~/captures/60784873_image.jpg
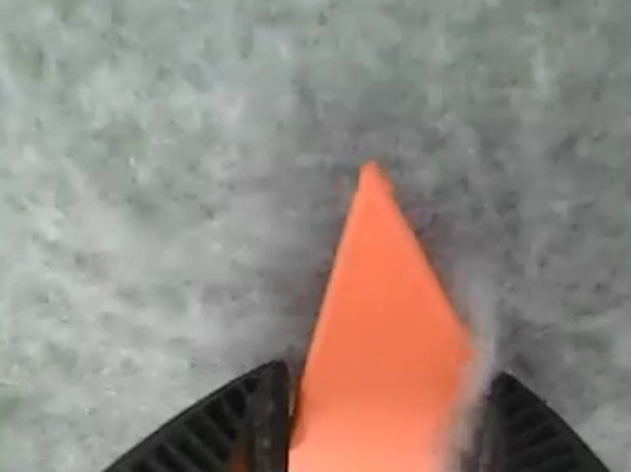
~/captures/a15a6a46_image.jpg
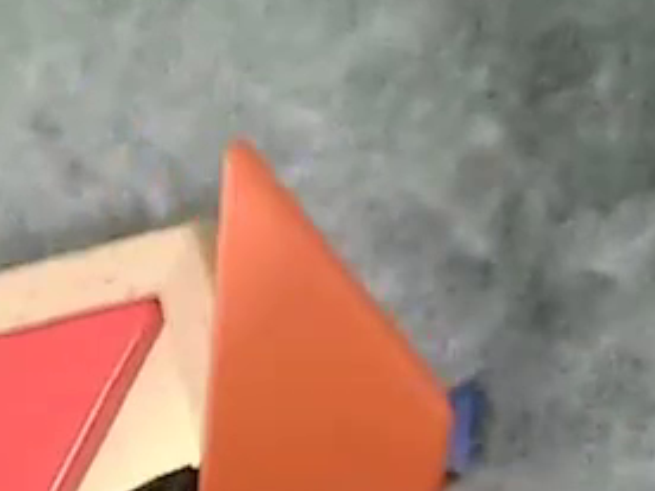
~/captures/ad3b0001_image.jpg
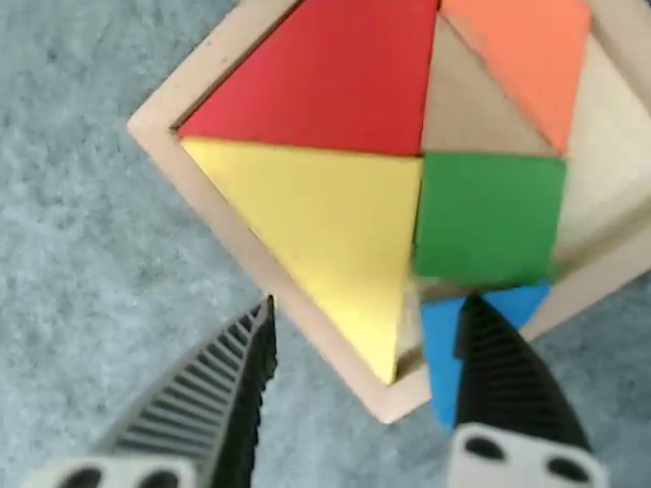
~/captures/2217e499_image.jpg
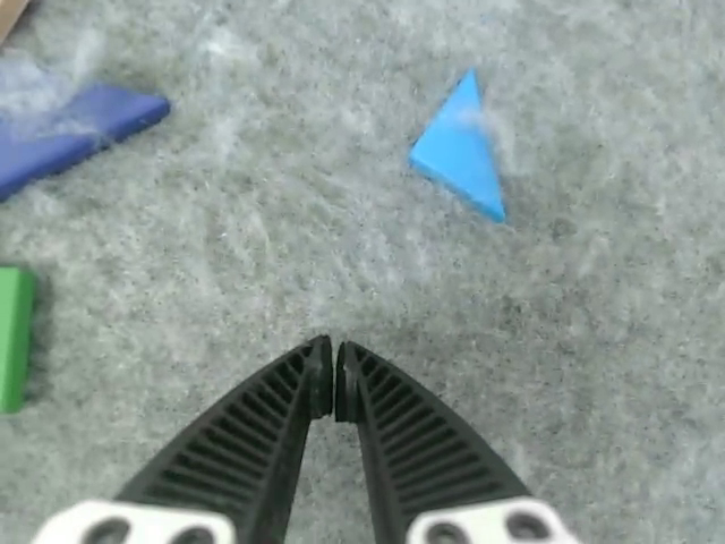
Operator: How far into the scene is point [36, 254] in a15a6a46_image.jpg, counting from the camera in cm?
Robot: 20.1 cm
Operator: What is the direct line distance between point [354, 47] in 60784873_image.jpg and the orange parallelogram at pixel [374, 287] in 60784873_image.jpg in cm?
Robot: 3.6 cm
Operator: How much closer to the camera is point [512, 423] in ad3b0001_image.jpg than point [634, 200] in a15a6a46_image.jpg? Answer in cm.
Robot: 8.1 cm
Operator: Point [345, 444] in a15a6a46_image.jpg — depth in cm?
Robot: 11.7 cm
